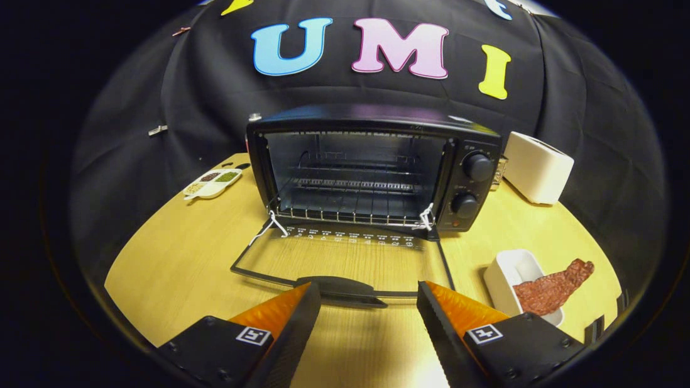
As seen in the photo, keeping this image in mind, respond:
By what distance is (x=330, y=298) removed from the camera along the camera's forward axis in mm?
198

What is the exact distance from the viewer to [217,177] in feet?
1.650

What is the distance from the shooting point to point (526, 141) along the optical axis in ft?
1.186

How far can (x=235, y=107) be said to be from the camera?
66.2 cm

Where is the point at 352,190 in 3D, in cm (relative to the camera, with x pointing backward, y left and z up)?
(-37.9, -1.3, 0.8)

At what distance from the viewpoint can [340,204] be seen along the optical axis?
34.5 cm

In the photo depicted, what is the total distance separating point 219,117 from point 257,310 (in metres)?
0.862

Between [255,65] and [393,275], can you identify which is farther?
[255,65]

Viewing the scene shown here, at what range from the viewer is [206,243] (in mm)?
292

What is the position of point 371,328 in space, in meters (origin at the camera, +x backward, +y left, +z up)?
(-0.169, -0.023, -0.160)

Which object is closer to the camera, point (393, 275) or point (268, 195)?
point (393, 275)

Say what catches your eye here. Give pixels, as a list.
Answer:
- food (552, 288)

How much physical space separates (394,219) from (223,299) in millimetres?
270

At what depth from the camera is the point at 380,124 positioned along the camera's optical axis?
0.212m

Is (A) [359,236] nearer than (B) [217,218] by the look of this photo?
Yes

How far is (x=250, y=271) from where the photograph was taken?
204mm

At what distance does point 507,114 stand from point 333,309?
3.218 ft

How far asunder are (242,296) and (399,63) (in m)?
0.832
